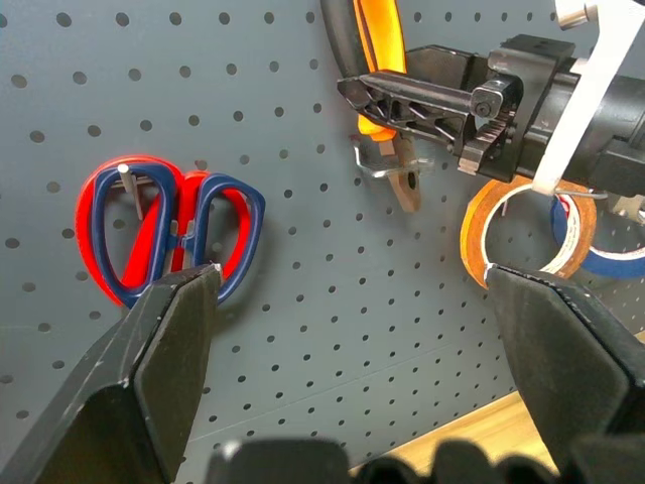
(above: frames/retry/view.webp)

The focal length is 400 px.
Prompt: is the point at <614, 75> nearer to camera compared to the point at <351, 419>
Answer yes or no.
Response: Yes

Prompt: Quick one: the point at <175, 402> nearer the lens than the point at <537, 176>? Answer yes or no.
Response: Yes

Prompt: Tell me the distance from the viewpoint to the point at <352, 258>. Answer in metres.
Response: Measured from the camera, the point at <352, 258> is 0.298 meters away.

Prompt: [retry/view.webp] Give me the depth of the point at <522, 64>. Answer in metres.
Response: Looking through the camera, the point at <522, 64> is about 0.161 meters away.

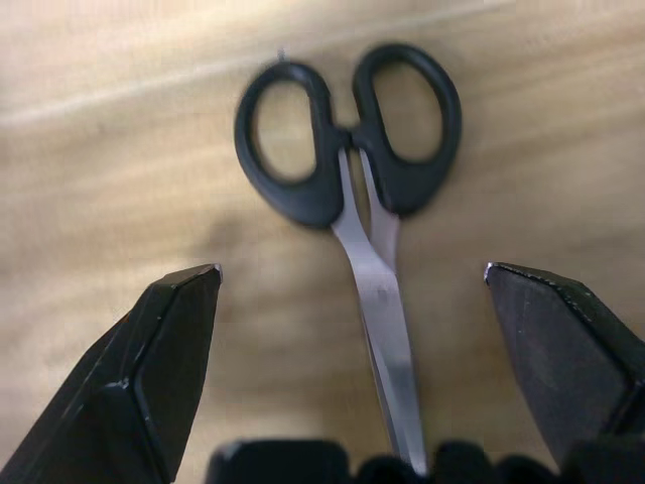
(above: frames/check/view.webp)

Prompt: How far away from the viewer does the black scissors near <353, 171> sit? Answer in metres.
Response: Measured from the camera, the black scissors near <353, 171> is 0.113 meters away.

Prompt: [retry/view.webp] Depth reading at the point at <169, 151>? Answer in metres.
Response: The point at <169, 151> sits 0.229 meters from the camera.

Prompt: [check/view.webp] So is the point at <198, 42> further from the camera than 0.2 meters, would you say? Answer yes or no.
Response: No

